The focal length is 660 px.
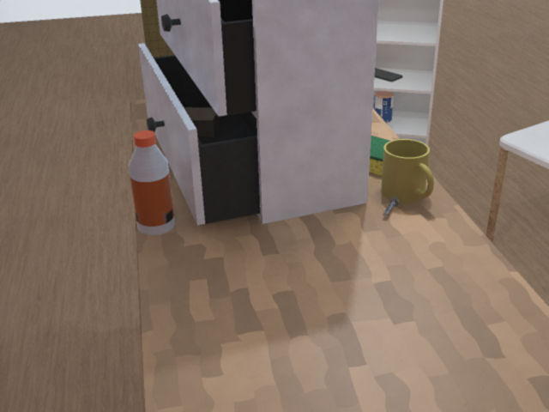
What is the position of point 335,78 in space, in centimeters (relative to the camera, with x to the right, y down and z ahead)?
(8.7, -18.0, 94.0)

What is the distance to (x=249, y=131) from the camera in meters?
1.286

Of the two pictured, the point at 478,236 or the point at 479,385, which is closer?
the point at 479,385

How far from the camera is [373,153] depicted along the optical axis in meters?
1.144

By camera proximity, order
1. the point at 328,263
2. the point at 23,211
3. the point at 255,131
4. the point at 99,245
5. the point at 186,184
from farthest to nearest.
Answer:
1. the point at 23,211
2. the point at 99,245
3. the point at 255,131
4. the point at 186,184
5. the point at 328,263

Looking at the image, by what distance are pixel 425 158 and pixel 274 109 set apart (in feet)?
0.864

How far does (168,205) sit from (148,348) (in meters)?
0.265

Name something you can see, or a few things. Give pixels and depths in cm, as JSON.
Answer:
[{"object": "bottle", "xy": [151, 186], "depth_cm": 95.6}, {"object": "mug", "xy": [407, 172], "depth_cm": 103.6}]

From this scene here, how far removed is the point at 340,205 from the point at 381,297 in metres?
0.230

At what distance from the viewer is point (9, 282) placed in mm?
2352

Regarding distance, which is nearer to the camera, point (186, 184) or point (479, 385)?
point (479, 385)

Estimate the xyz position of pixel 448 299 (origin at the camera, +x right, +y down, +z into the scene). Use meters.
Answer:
(0.223, 0.119, 0.851)

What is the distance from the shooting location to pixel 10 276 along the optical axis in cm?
238.3

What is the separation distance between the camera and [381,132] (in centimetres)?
130.0

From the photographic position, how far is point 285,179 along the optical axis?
0.993 metres

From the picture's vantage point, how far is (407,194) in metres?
1.056

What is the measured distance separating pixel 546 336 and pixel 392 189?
0.355 metres

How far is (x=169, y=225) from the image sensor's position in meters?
1.003
